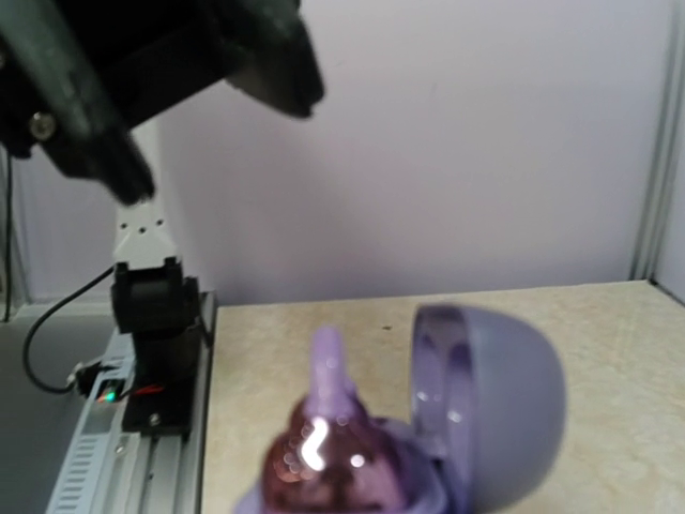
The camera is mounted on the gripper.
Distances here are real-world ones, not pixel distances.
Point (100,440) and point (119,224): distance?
About 21.2 cm, straight-line.
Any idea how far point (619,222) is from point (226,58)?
The distance is about 90.2 cm.
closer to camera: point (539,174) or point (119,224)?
It looks like point (119,224) is nearer.
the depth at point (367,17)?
It's 68.6 cm away.
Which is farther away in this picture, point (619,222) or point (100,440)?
Point (619,222) sits farther back.
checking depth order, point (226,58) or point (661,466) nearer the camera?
Point (226,58) is the nearer one.
